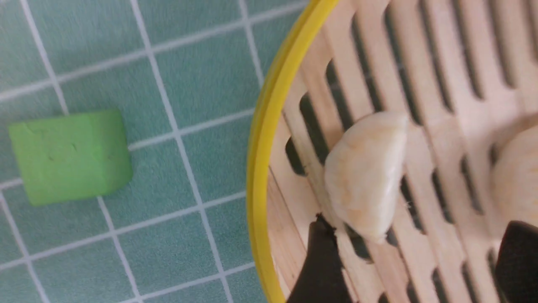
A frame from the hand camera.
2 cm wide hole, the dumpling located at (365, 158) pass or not No
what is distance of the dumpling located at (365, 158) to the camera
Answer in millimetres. 153 mm
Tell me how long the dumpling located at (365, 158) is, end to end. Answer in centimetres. 5 cm
